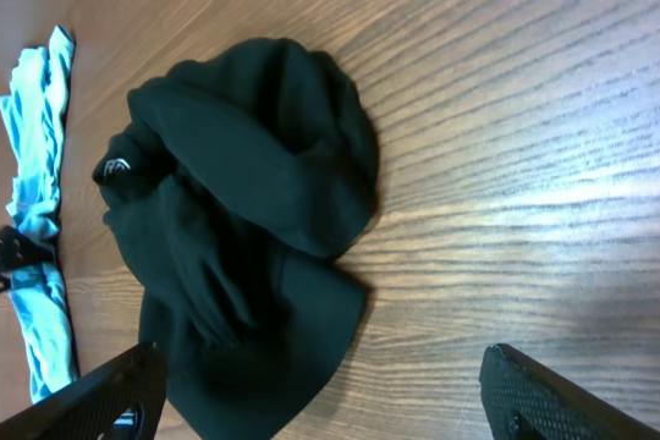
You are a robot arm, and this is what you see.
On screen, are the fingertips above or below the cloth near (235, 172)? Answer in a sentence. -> In the picture, the fingertips are below the cloth near (235, 172).
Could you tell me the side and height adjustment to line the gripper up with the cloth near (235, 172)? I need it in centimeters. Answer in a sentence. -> Pointing the fingers straight at the cloth near (235, 172) calls for a shift of 4.9 cm left and 0.3 cm up.
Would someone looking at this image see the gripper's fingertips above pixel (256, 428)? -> Yes.
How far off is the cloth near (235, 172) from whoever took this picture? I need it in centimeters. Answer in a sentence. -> Looking through the camera, the cloth near (235, 172) is about 22.0 cm away.
